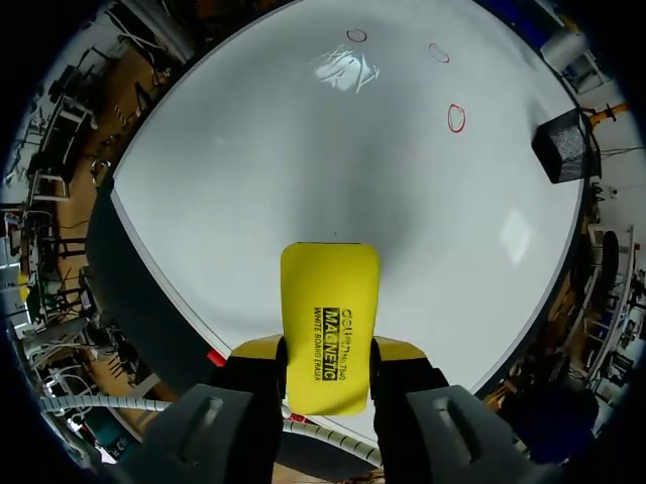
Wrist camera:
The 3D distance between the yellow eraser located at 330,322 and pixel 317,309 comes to 0.9 centimeters.
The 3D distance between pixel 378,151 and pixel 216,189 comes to 15.4 centimeters.
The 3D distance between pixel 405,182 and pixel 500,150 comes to 14.1 centimeters.
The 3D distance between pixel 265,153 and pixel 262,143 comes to 1.2 centimeters.
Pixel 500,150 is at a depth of 16.6 centimeters.
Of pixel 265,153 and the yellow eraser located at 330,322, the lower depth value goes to the yellow eraser located at 330,322.
